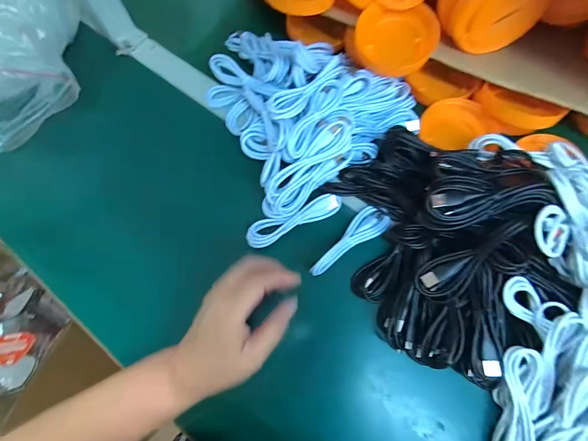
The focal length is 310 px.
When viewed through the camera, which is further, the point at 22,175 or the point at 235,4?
the point at 235,4

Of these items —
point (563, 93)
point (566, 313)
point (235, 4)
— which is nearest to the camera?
point (566, 313)

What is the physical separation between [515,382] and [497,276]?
3.76 inches

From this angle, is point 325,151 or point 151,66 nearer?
point 325,151

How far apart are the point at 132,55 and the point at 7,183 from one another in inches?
10.14

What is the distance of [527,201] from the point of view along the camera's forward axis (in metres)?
0.28

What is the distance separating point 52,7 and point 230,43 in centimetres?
21.6

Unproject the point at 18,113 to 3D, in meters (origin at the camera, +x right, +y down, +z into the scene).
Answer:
(-0.366, -0.142, 0.406)

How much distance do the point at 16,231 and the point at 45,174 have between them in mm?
94

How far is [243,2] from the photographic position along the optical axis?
0.52 meters

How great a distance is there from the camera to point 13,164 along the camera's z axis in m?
0.43

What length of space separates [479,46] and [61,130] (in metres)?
0.58

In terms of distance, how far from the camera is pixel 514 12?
1.069 ft

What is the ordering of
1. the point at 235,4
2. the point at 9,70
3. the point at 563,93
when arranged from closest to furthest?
the point at 9,70
the point at 563,93
the point at 235,4

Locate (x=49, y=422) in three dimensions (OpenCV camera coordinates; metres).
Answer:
(-0.209, 0.172, 0.260)

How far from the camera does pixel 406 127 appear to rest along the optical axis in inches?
14.83

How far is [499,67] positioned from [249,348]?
1.629 ft

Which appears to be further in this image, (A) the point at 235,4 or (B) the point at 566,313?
(A) the point at 235,4

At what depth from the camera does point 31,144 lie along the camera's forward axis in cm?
44.0

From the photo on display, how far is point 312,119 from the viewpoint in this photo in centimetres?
34.5

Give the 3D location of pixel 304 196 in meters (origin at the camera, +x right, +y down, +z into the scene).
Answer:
(0.012, -0.028, 0.361)

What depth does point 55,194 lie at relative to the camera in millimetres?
482

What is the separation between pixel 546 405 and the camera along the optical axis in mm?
277
